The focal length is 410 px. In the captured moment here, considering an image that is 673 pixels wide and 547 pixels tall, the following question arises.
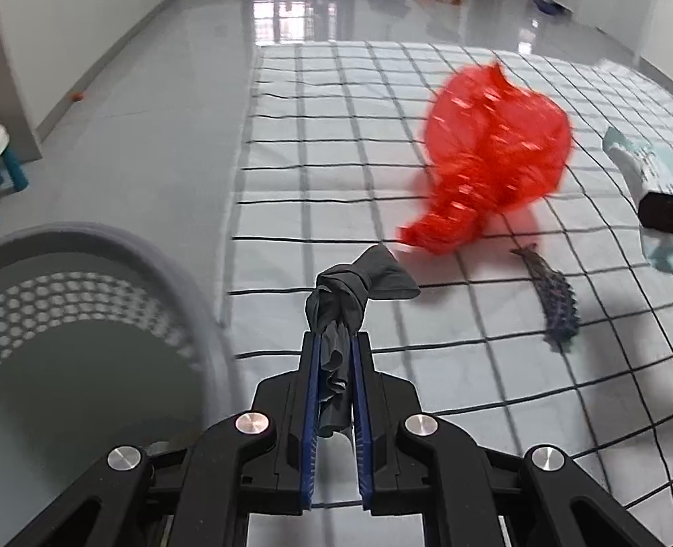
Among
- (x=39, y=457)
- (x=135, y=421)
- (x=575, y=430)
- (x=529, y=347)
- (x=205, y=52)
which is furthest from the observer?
(x=205, y=52)

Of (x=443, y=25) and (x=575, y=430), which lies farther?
(x=443, y=25)

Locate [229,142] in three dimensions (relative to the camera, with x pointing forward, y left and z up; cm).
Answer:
(112.5, 31.4, 37.7)

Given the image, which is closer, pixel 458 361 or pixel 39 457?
pixel 458 361

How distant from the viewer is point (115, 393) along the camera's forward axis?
13.30 inches

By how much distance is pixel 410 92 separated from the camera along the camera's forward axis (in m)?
0.400

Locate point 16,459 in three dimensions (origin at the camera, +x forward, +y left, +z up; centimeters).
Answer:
(25.2, 27.9, -17.1)

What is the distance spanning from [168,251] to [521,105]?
2.596 feet

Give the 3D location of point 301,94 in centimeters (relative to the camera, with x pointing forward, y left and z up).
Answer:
(38.3, 3.5, 17.9)

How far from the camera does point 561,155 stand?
22.5cm

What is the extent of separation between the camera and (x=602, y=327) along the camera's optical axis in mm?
222

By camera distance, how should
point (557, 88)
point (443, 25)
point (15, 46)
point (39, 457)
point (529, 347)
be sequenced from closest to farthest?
1. point (529, 347)
2. point (39, 457)
3. point (557, 88)
4. point (15, 46)
5. point (443, 25)

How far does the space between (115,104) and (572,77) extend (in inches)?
57.38

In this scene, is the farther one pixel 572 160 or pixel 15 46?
pixel 15 46

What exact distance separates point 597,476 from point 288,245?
8.87 inches

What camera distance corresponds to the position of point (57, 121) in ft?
3.831

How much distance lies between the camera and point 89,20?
1.226m

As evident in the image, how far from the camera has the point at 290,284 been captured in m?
0.234

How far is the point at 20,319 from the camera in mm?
253

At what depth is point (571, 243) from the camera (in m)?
0.266

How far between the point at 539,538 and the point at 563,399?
168mm

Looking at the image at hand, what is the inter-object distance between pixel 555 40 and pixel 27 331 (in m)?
2.876

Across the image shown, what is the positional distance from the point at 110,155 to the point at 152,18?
60.44 inches
